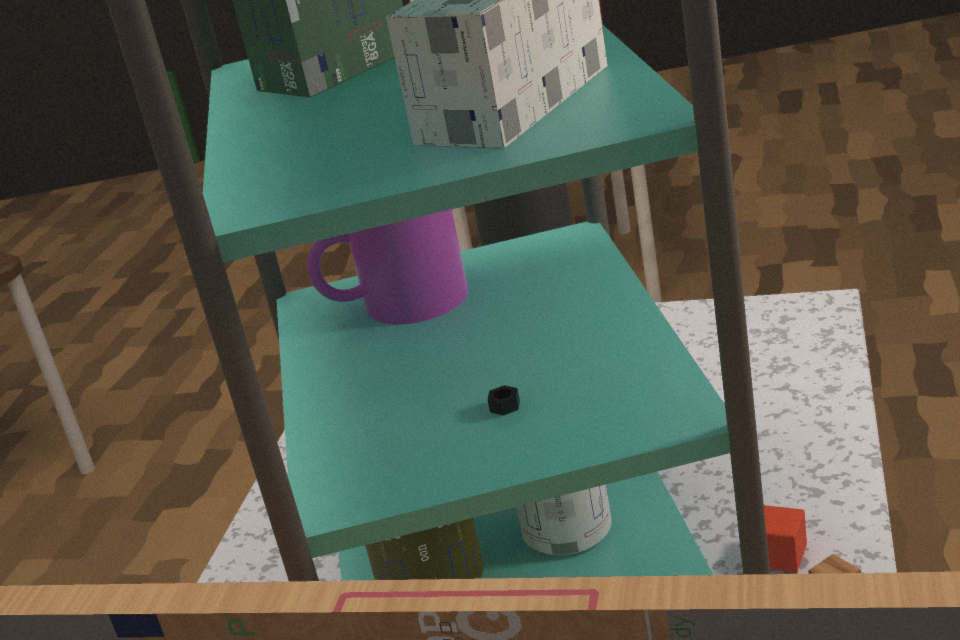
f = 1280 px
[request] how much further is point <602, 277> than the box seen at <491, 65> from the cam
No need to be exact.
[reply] About 306 millimeters further away.
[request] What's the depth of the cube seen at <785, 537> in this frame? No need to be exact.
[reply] The camera is 962 millimeters from the cube seen at <785, 537>.
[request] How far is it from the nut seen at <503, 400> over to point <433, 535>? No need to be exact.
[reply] About 163 millimeters, straight-line.
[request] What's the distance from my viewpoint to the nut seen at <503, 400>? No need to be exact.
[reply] Around 839 millimeters.
